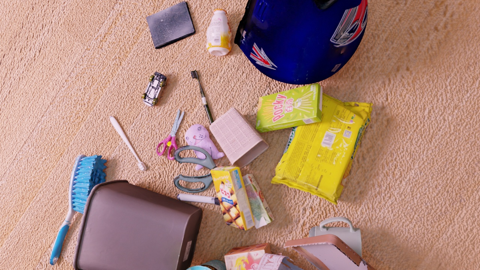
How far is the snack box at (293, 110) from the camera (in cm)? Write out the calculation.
Opposite edges: (256, 115), (322, 102)
Actual size ≈ 15.0 cm
Size in pixels = √((322 - 256)² + (115 - 102)²) = 67 px
Focal length ≈ 340 px
Distance from the camera = focal length · actual size / size in pixels = 340 · 15.0 / 67 = 76.1 cm
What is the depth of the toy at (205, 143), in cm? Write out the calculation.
Opposite edges: (194, 124), (214, 159)
Actual size ≈ 9.9 cm
Size in pixels = √((214 - 194)² + (159 - 124)²) = 40 px
Distance from the camera = focal length · actual size / size in pixels = 340 · 9.9 / 40 = 84.2 cm
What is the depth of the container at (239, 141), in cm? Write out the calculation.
Opposite edges: (219, 116), (254, 159)
Actual size ≈ 12.9 cm
Size in pixels = √((254 - 219)² + (159 - 116)²) = 55 px
Distance from the camera = focal length · actual size / size in pixels = 340 · 12.9 / 55 = 79.7 cm
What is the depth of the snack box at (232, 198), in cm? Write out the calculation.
Opposite edges: (225, 166), (243, 230)
Actual size ≈ 15.1 cm
Size in pixels = √((243 - 225)² + (230 - 166)²) = 66 px
Distance from the camera = focal length · actual size / size in pixels = 340 · 15.1 / 66 = 77.8 cm
